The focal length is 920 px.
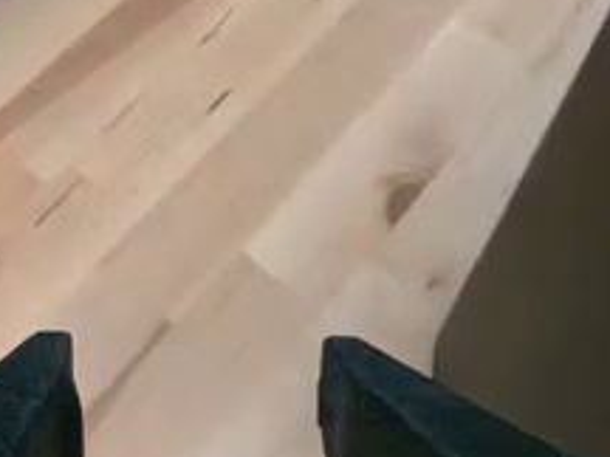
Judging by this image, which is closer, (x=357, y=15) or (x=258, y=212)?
(x=258, y=212)

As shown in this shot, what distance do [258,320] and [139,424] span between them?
0.07 metres

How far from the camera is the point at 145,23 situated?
45.4 cm

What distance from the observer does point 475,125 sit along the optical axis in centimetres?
46.5

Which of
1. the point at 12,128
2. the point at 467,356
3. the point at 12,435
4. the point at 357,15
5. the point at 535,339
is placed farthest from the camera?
the point at 357,15

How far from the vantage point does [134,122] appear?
0.43m

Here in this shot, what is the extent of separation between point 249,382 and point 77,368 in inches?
2.83

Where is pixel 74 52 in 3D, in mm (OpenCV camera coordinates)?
(-113, -87, 438)

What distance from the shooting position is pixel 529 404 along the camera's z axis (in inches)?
10.60

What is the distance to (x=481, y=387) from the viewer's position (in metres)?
0.32

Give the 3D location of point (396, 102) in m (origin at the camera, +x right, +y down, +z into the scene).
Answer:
(0.042, -0.061, 0.462)

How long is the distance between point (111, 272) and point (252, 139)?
96mm

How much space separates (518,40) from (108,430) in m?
0.29

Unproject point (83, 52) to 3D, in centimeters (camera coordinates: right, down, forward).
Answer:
(-10.9, -8.7, 43.9)

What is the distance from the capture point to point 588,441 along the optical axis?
221 mm

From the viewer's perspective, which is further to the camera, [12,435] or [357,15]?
[357,15]

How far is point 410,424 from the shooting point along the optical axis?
8.4 centimetres

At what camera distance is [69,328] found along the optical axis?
377 mm

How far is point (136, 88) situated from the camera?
0.44 m

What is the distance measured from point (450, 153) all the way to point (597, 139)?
19.9 centimetres

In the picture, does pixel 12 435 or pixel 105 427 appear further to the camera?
pixel 105 427

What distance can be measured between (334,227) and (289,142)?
0.05m

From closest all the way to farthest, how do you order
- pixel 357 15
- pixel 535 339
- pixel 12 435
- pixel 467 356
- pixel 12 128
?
pixel 12 435
pixel 535 339
pixel 467 356
pixel 12 128
pixel 357 15
